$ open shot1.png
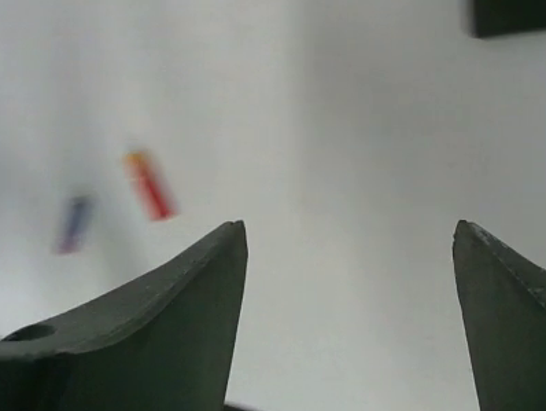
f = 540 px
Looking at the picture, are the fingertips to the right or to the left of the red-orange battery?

right

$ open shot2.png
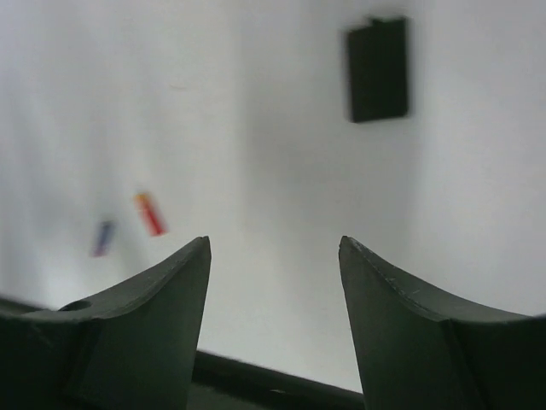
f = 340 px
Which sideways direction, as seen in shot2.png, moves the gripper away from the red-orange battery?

right

